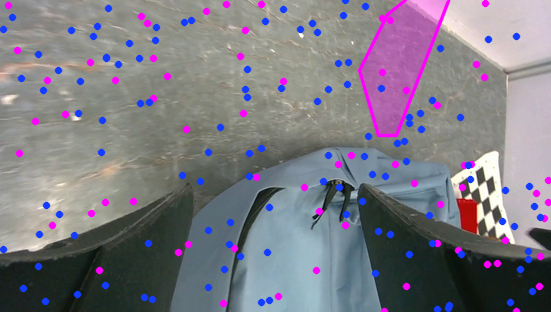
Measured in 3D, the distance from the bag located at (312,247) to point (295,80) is 8.6 inches.
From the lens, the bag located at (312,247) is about 11.8 inches away.
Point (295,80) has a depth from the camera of 15.1 inches.
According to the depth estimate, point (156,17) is 11.7 inches from the camera.
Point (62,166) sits 10.0 inches from the camera.
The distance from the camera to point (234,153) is 13.3 inches.
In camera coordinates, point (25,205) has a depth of 9.4 inches.
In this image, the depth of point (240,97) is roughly 13.5 inches.
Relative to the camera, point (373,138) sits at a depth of 18.0 inches.
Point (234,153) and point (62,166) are 6.6 inches apart.
